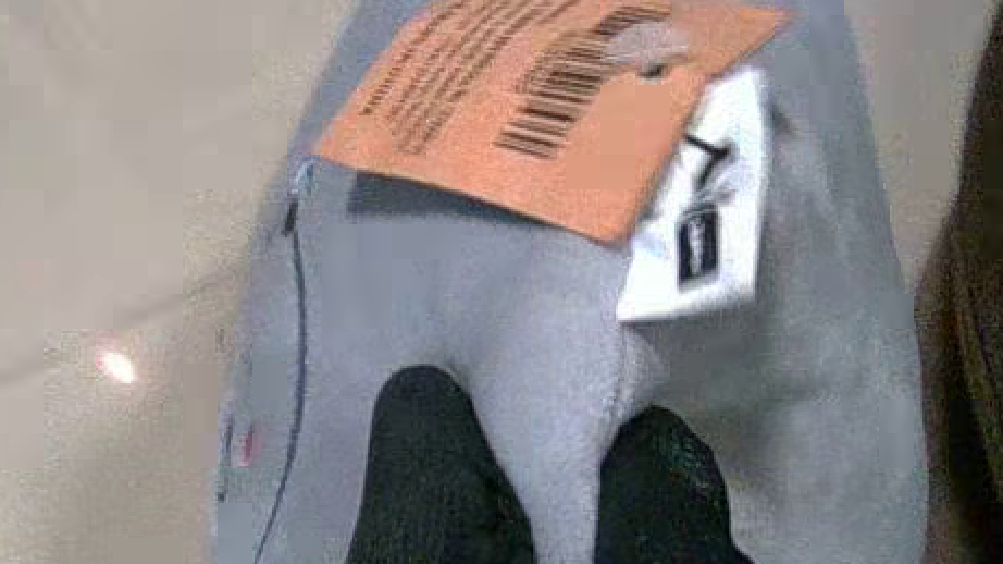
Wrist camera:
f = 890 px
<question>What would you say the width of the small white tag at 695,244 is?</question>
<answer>1.1 cm</answer>
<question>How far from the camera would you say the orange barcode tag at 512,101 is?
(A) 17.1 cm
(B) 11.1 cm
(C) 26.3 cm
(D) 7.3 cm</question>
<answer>B</answer>
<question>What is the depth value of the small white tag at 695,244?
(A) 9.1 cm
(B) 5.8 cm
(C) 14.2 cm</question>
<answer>A</answer>
